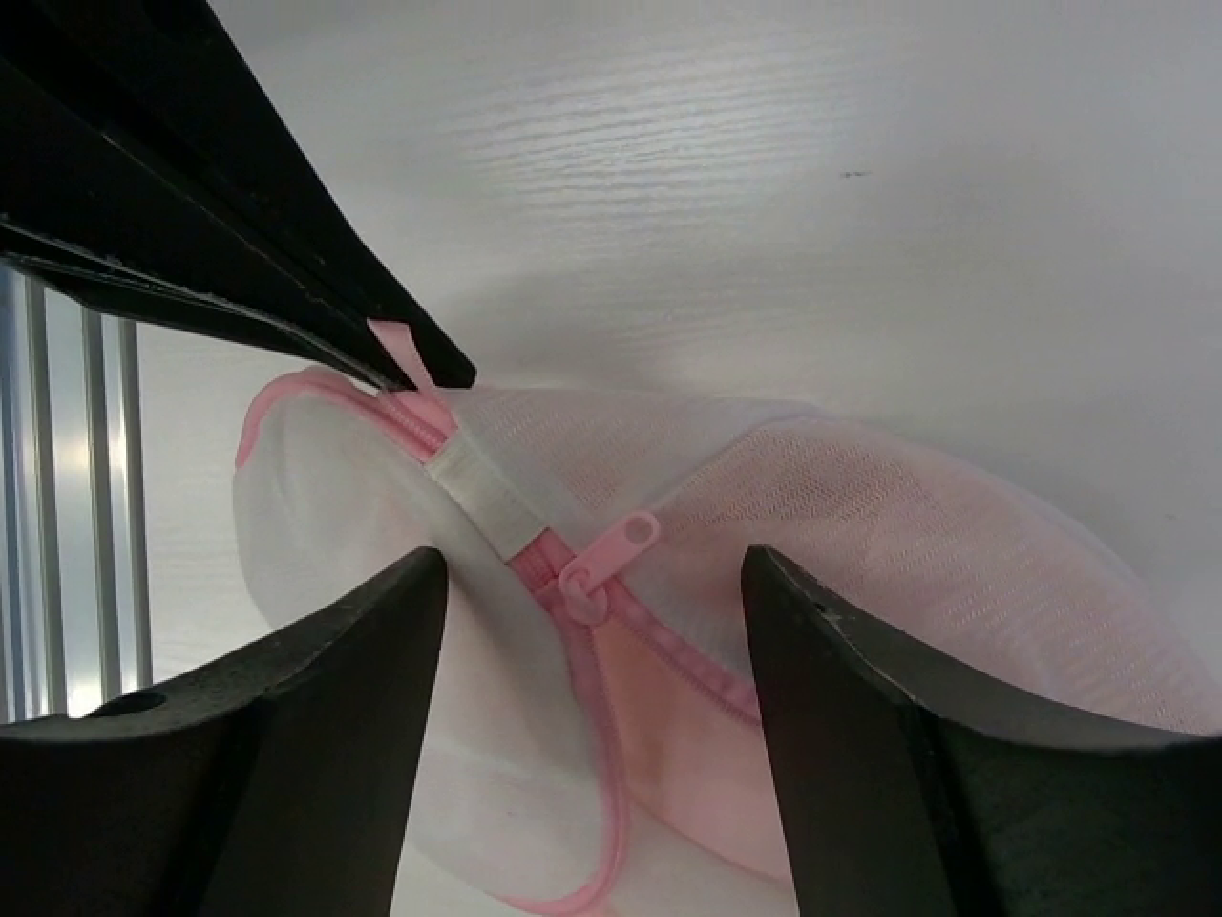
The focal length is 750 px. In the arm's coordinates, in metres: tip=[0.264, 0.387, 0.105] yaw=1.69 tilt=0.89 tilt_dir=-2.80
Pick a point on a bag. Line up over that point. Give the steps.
Bag: pixel (579, 516)
Spot straight below the gripper: (592, 566)
Error right in the picture ≈ 0.001 m
Error up in the picture ≈ 0.011 m
Picture right, in the arm's axes = (cos(yaw), sin(yaw)) = (cos(1.69), sin(1.69)) = (-0.119, 0.993)
Picture up, in the arm's axes = (-sin(yaw), cos(yaw)) = (-0.993, -0.119)
Move = error right · picture right + error up · picture up = 0.001 · (-0.119, 0.993) + 0.011 · (-0.993, -0.119) = (-0.011, 0.000) m
Target = tip + move = (0.264, 0.387) + (-0.011, 0.000) = (0.253, 0.387) m
Length of the move = √((-0.011)² + 0.000²) = 0.011 m
Lined up to begin with (within 0.02 m)? 0.011 < 0.02, so yes
